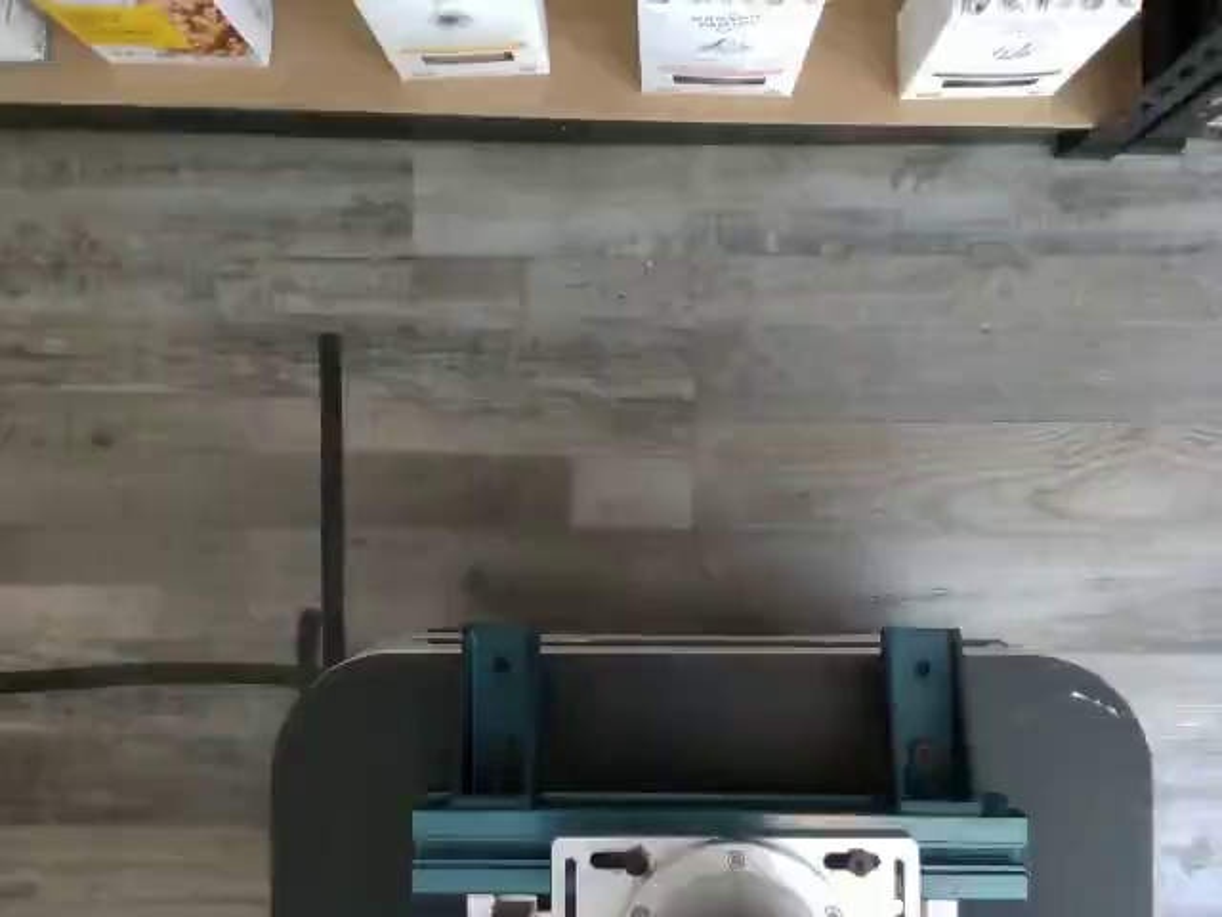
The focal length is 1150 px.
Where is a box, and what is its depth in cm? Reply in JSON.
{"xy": [965, 48], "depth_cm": 80.2}
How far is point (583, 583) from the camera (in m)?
0.986
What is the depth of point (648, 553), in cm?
98.5
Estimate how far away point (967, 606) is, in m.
0.980
